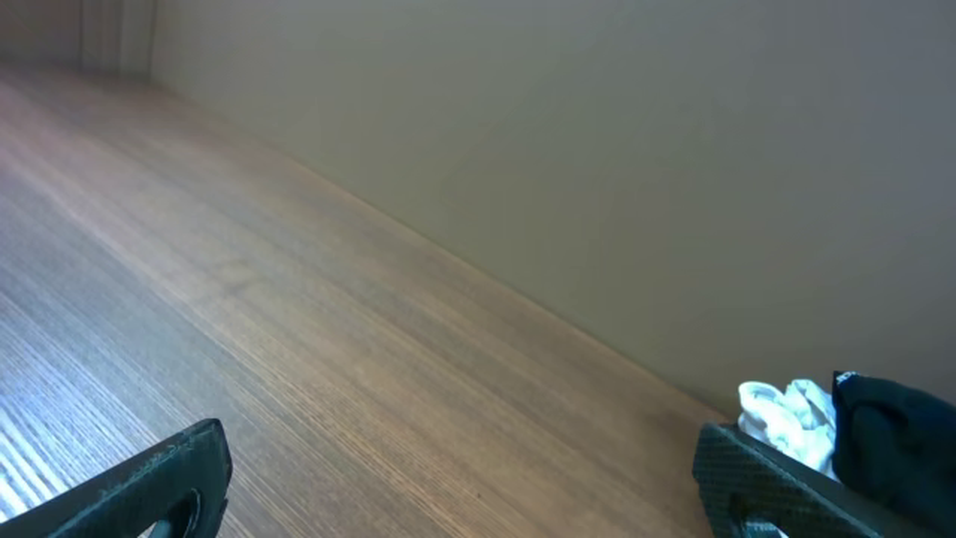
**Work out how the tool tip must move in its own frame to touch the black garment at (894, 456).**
307 mm to the right, 201 mm down, 194 mm forward

